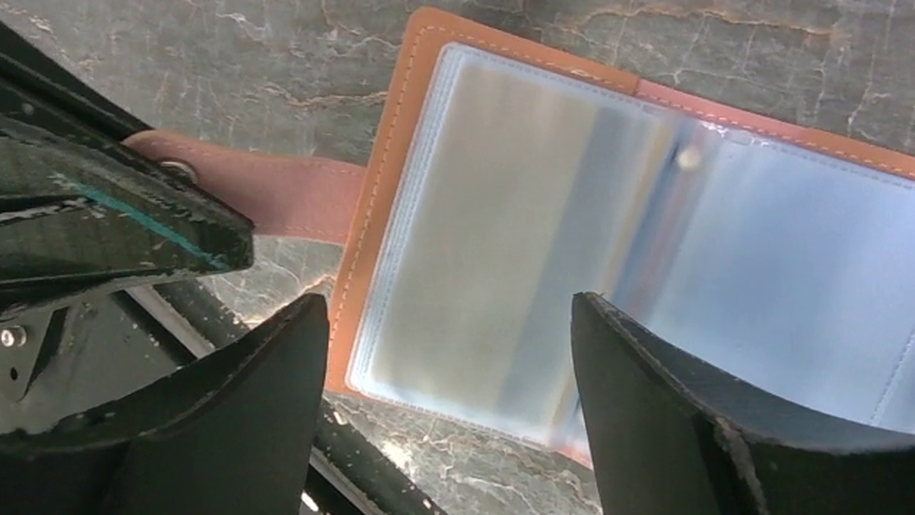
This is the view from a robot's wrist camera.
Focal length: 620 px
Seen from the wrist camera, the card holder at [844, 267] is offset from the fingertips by 0.091 m to the right.
